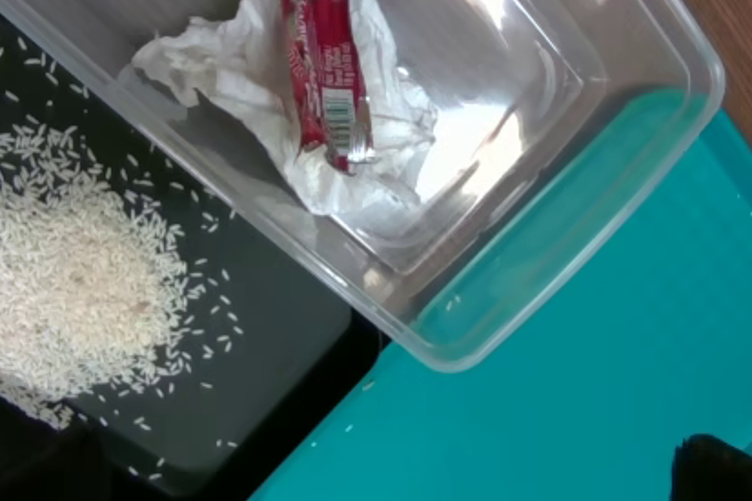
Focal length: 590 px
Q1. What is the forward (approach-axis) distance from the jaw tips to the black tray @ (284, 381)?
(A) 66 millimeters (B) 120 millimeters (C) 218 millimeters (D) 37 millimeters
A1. C

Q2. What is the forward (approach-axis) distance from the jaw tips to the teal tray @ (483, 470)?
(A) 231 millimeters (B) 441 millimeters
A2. A

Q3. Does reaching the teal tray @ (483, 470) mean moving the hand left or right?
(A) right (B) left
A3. A

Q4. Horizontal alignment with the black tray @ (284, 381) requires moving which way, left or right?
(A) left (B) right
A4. A

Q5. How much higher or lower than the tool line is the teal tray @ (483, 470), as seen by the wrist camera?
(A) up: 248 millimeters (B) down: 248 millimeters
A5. B

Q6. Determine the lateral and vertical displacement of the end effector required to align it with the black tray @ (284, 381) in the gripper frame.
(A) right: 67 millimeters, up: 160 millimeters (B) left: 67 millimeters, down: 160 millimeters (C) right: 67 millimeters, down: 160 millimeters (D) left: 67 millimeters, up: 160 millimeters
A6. B

